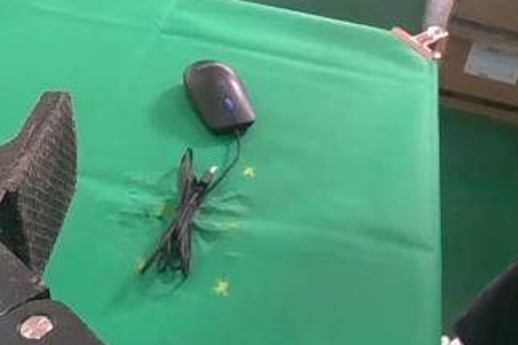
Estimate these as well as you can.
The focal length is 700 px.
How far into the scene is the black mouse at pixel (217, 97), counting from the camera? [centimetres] That's 72.7 centimeters.
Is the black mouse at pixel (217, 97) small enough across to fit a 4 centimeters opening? No
